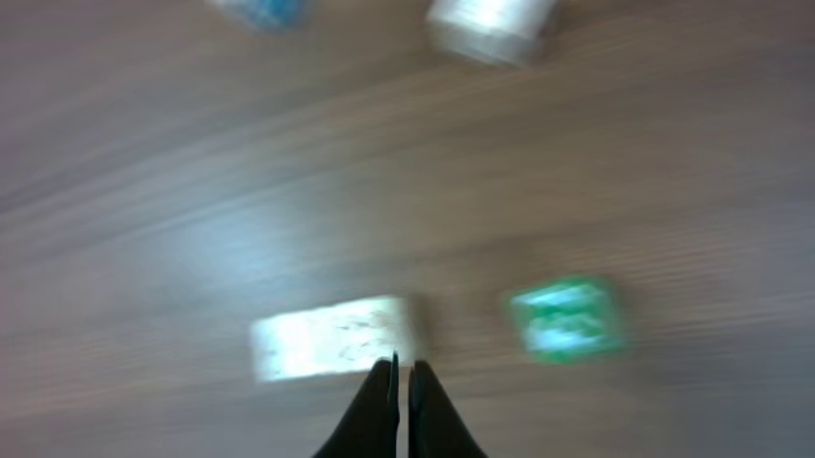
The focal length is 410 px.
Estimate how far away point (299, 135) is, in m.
0.232
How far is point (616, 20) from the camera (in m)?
0.198
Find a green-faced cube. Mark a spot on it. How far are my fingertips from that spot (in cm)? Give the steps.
Where the fingertips would meet: at (402, 379), depth ≈ 9.5 cm
Green-faced cube: at (564, 309), depth ≈ 16.3 cm
Forward = object depth − fingertip depth = 16.3 − 9.5 = 6.8 cm
Right of the fingertips ≈ 6.4 cm
Down from the fingertips ≈ -0.2 cm
Distance = √(forward² + right² + down²) = √(6.8² + 6.4² + (-0.2)²) = 9.3 cm
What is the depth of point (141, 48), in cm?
26.6
